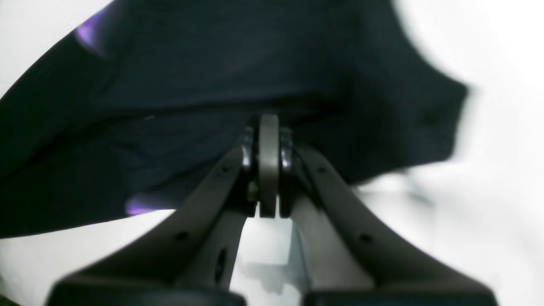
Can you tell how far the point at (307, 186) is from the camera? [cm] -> The point at (307, 186) sits about 8.0 centimeters away.
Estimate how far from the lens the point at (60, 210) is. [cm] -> The camera is 20.8 centimeters from the point at (60, 210).
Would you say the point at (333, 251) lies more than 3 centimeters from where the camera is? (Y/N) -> Y
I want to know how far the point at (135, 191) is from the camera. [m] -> 0.197 meters from the camera.
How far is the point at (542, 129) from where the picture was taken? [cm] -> It's roughly 15.7 centimeters from the lens.
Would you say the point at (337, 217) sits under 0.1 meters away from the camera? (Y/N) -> Y
